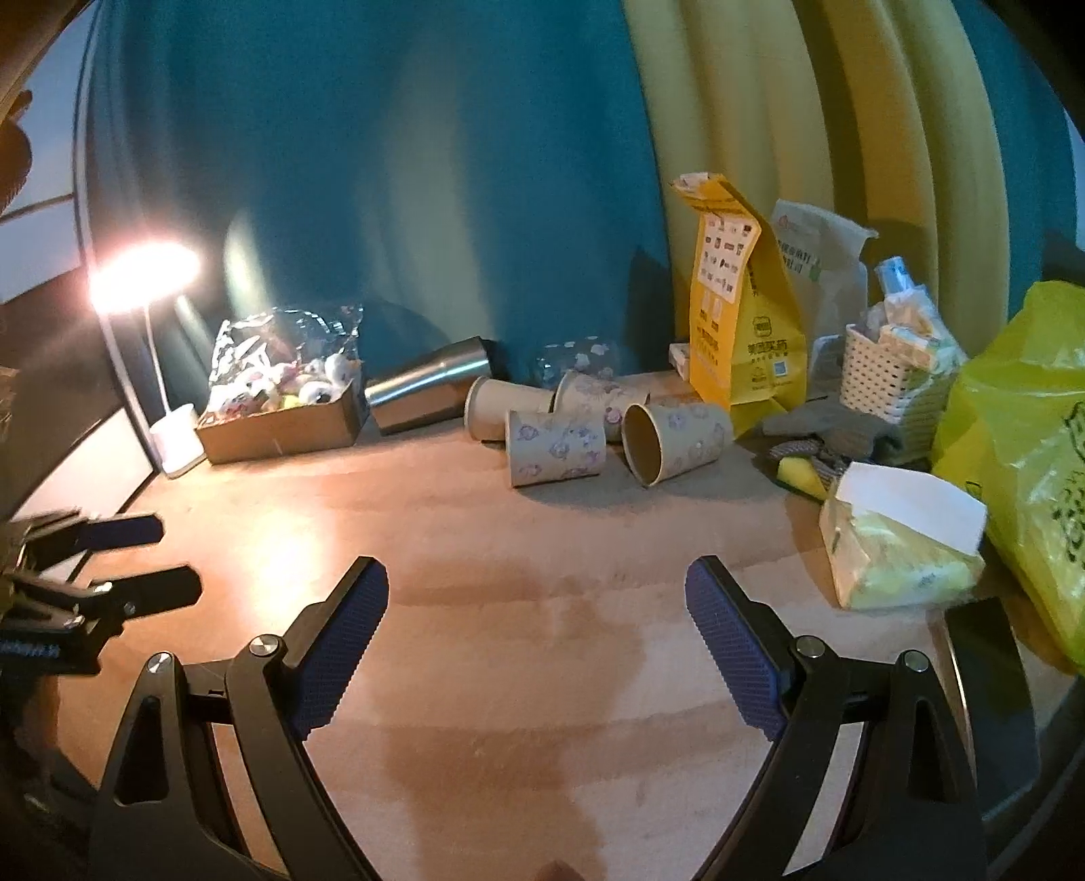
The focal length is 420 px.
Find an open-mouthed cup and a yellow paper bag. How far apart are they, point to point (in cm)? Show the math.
Open-mouthed cup: at (675, 438), depth ≈ 31.0 cm
Yellow paper bag: at (743, 319), depth ≈ 33.2 cm
Difference in the image plane ≈ 13.3 cm
Depth difference = 33.2 - 31.0 = 2.2 cm
Total distance = sqrt(difference in the image plane^2 + depth difference^2) = sqrt(13.3^2 + 2.2^2) = 13.5 cm
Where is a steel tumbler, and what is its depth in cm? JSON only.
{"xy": [428, 390], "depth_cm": 46.2}
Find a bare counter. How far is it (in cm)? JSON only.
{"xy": [543, 678], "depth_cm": 21.2}
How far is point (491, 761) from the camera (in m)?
0.169
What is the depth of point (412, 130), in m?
0.376
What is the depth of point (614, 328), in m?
0.536
